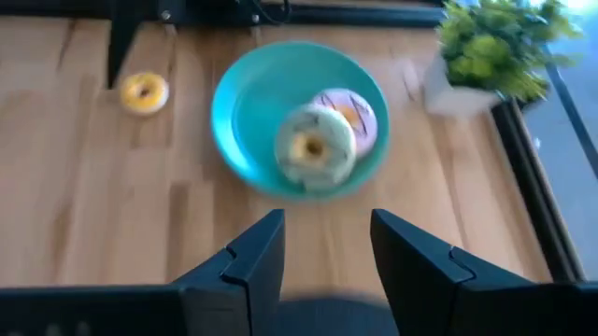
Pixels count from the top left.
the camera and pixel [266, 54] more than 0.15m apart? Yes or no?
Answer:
yes
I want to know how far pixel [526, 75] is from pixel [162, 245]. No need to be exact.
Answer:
approximately 0.39m
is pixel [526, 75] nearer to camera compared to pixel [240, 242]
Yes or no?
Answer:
no
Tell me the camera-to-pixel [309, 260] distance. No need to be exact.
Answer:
approximately 0.30m
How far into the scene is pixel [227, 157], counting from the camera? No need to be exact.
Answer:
approximately 0.31m
